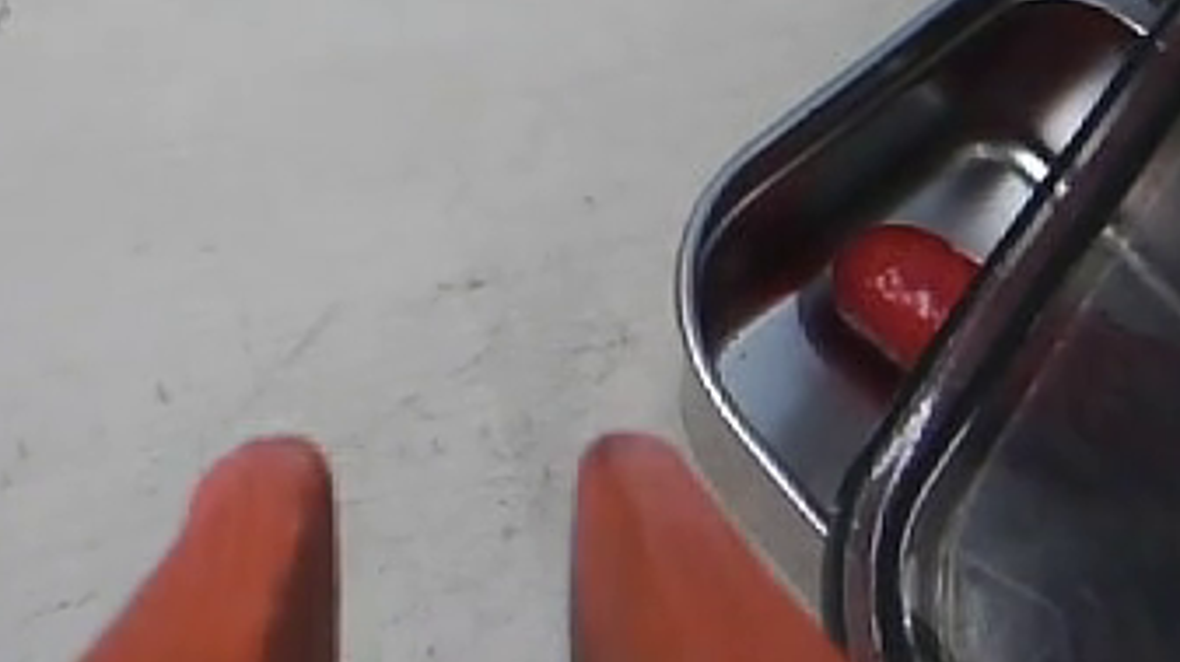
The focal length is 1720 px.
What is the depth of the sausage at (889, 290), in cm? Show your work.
Physical size ≈ 2.6 cm
Opposite edges: (855, 339), (931, 233)
Size in pixels = √((931 - 855)² + (339 - 233)²) = 130 px
Distance from the camera = focal length · physical size / size in pixels = 1720 · 2.6 / 130 = 34.4 cm
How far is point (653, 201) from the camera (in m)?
0.378
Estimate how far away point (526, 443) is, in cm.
35.0
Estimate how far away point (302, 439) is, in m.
0.346
